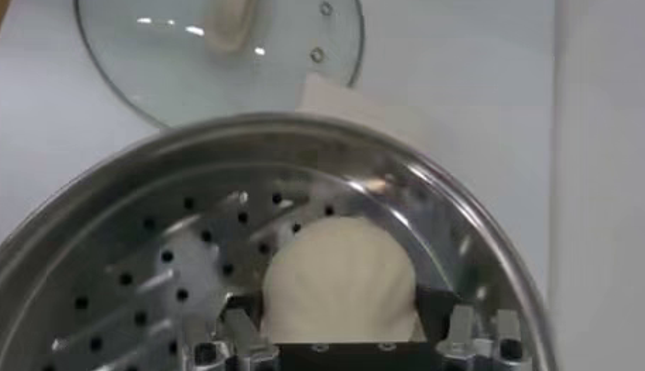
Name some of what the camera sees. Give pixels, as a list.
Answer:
- bun (340, 285)

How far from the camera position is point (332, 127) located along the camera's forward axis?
26.3 cm

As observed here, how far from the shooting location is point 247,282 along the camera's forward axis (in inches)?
11.13

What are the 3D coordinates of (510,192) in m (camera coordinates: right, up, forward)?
(0.216, -0.008, 0.534)

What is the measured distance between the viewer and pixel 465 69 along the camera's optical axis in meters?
0.56

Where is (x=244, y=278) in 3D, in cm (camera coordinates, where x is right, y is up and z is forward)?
(-4.7, -5.7, 28.2)

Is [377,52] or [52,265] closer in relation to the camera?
[52,265]

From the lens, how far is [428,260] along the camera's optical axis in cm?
28.6

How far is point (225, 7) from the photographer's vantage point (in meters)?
0.46

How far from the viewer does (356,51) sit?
514 millimetres

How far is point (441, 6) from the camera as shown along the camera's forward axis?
0.57 m

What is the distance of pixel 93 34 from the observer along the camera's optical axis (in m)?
0.43

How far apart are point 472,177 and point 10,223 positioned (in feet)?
1.48

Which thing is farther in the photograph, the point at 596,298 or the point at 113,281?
the point at 596,298

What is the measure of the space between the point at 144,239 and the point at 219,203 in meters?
0.05

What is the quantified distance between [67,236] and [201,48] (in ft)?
0.94

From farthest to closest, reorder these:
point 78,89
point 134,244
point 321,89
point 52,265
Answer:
point 321,89 > point 78,89 > point 134,244 > point 52,265

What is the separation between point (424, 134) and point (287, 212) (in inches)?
10.60
